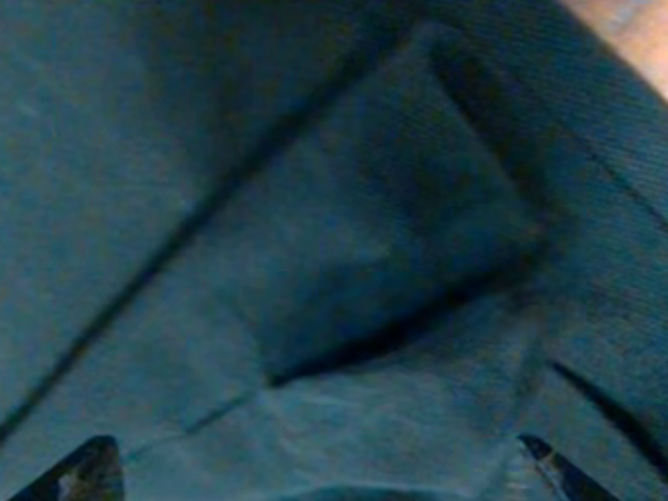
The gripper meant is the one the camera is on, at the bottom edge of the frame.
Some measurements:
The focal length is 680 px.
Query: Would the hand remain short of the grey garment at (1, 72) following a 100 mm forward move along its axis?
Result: no
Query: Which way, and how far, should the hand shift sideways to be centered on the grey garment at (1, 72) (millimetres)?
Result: 65 mm to the left.
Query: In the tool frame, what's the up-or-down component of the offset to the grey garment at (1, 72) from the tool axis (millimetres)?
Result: You need 45 mm up.
